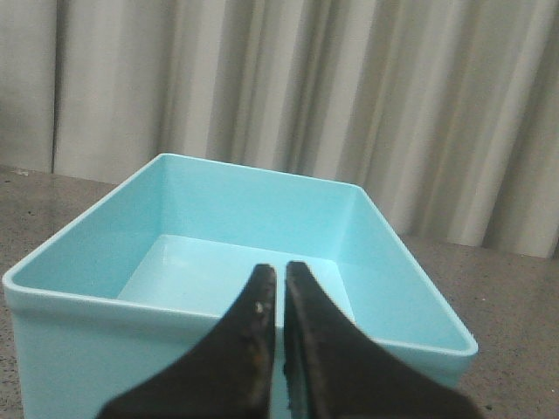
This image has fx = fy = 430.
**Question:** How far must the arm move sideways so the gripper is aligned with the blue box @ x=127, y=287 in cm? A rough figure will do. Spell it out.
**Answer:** fourteen centimetres left

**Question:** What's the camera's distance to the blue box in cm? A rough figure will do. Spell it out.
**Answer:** forty centimetres

